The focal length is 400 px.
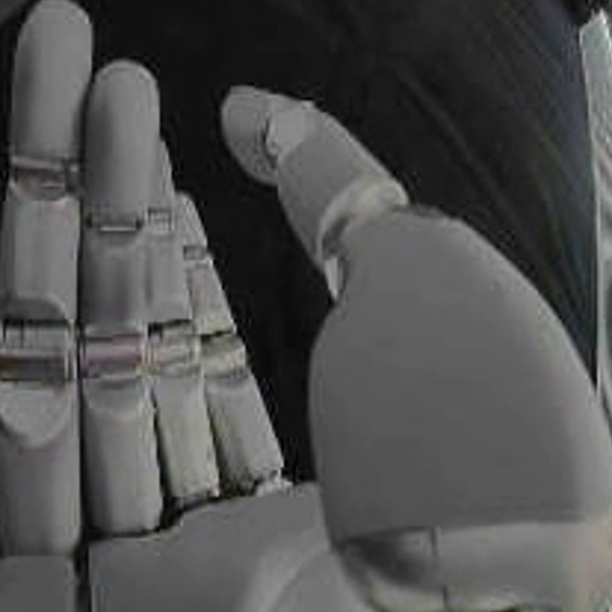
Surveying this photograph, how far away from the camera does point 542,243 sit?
1301 millimetres

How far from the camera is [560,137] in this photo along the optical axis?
160.1cm

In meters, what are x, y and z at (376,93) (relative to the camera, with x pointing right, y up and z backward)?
(0.175, 0.410, -0.897)

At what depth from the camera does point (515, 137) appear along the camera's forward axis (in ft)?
4.267

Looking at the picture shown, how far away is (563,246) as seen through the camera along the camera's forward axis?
1.419 metres

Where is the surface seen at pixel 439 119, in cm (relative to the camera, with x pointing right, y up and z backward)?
(37.6, 41.1, -102.7)

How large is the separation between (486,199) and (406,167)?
1.166ft

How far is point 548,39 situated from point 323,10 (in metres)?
1.739

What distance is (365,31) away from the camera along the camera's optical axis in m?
0.907

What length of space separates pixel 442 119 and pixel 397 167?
0.871 ft

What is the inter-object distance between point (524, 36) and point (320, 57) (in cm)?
139.0

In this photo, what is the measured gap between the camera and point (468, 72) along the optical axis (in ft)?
3.838

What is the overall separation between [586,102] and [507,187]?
1622 mm

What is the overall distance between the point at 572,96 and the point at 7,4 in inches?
100.23

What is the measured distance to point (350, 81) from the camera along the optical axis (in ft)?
2.793

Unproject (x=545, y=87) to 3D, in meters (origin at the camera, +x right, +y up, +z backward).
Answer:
(1.162, 0.812, -1.594)

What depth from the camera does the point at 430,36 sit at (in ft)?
3.511

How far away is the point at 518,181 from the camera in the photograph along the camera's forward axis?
1260 mm
